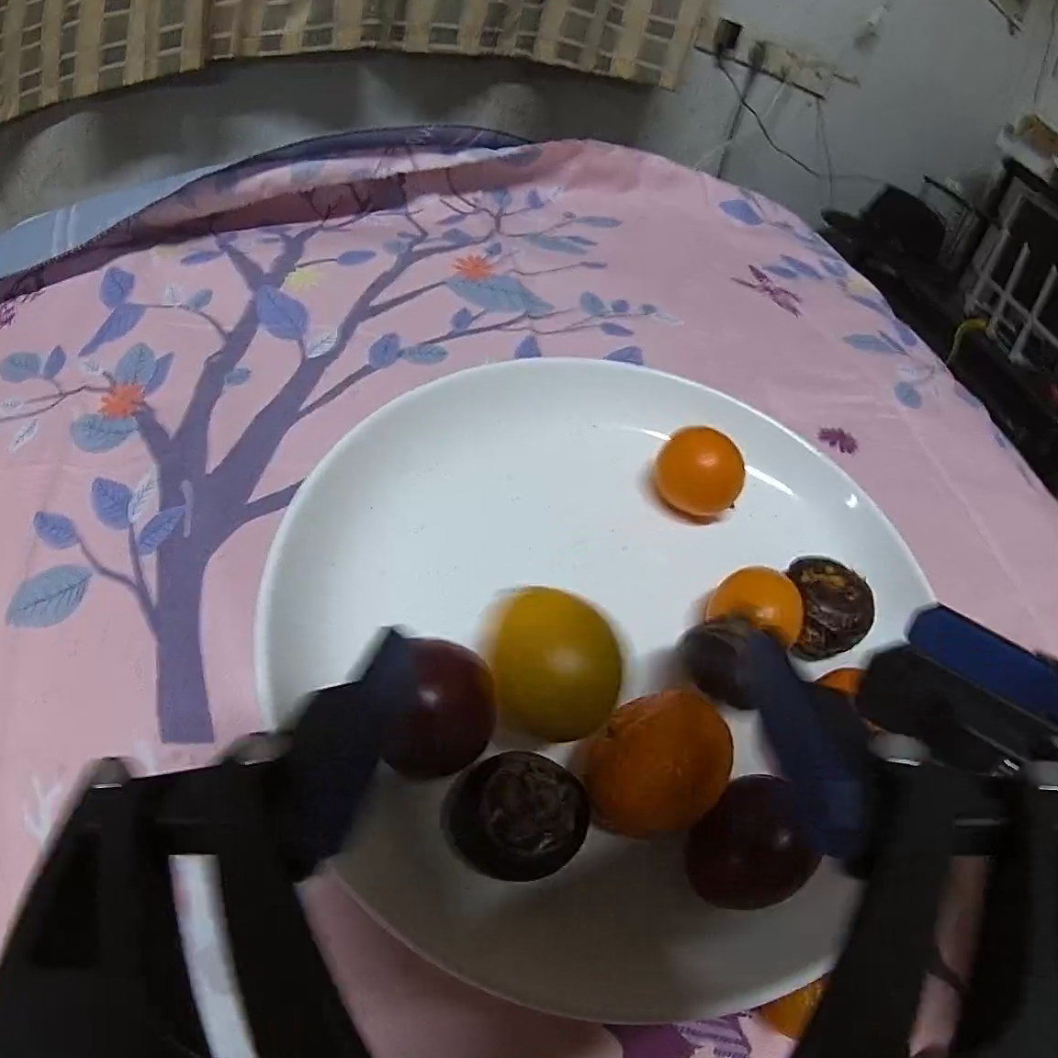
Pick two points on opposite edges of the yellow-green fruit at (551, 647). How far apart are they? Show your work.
True size ≈ 4.9 cm
Edge pixels: (534, 586), (577, 740)
Size in pixels = sqrt((577 - 534)^2 + (740 - 586)^2) = 160 px
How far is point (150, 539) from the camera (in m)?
0.175
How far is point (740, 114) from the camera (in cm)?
91.3
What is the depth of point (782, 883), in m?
0.118
